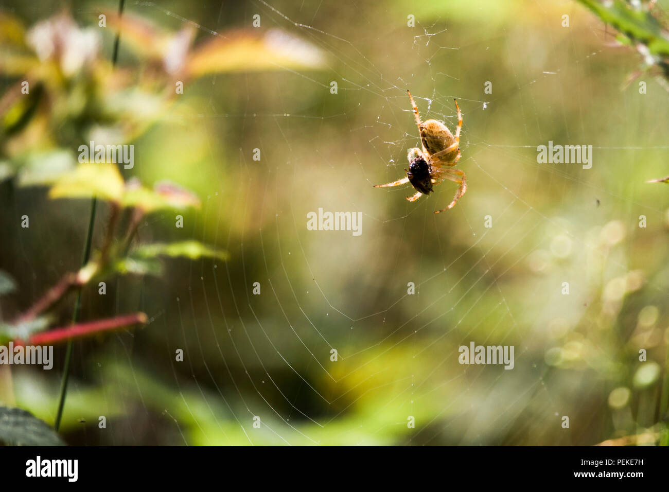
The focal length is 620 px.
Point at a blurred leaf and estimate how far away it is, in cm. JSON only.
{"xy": [253, 53], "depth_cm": 14.4}
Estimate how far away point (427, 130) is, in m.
0.20
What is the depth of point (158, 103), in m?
0.14
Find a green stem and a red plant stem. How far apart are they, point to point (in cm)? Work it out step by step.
Green stem: at (75, 317), depth: about 14.3 cm
Red plant stem: at (85, 329), depth: about 13.3 cm
Difference in the image plane: about 0.6 cm
Depth difference = 14.3 - 13.3 = 1.0 cm
Distance = sqrt(difference in the image plane^2 + depth difference^2) = sqrt(0.6^2 + 1.0^2) = 1.2 cm
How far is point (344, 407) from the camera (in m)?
0.21
